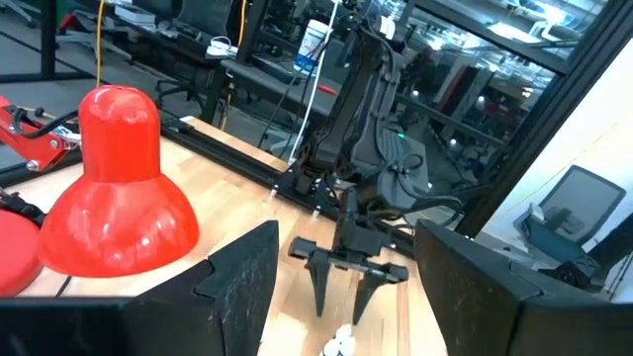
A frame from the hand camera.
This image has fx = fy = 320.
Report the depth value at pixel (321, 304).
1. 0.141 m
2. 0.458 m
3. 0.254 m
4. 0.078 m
2
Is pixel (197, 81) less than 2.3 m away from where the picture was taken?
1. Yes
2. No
2
